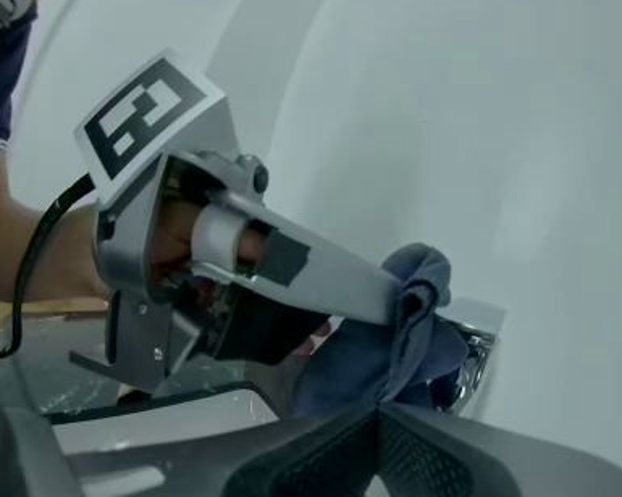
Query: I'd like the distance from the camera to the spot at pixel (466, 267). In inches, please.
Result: Maybe 8.6 in.
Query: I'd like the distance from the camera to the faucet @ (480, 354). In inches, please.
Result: Maybe 5.3 in.
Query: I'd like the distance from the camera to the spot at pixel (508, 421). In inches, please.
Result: Maybe 6.0 in.
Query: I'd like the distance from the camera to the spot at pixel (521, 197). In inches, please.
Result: Maybe 7.2 in.
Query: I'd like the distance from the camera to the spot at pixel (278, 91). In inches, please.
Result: Maybe 22.8 in.
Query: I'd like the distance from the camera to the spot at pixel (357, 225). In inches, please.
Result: Maybe 13.8 in.
